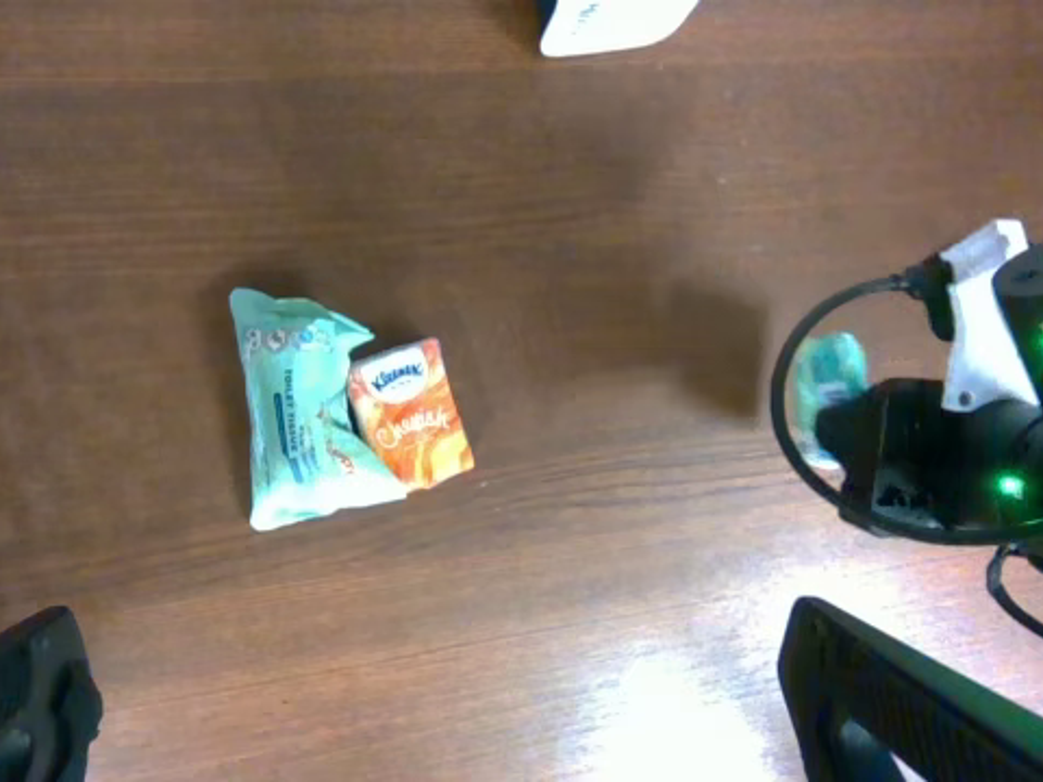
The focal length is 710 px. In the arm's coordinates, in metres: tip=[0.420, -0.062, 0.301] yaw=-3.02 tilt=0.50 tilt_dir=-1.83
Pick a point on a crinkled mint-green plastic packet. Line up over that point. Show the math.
Crinkled mint-green plastic packet: at (318, 470)
Going straight down, the gripper lands at: (331, 461)
Error right in the image ≈ -0.007 m
Error up in the image ≈ -0.004 m
Image right, in the arm's axes = (cos(yaw), sin(yaw)) = (cos(-3.02), sin(-3.02)) = (-0.993, -0.121)
Image up, in the arm's axes = (-sin(yaw), cos(yaw)) = (0.121, -0.993)
Move = error right * image right + error up * image up = -0.007 * (-0.993, -0.121) + (-0.004) * (0.121, -0.993) = (0.006, 0.005) m
Goal = tip + move = (0.420, -0.062) + (0.006, 0.005) = (0.426, -0.057) m
Length of the move = sqrt(0.006^2 + 0.005^2) = 0.008 m
Already lined up (within 0.02 m)? 0.008 < 0.02, so yes
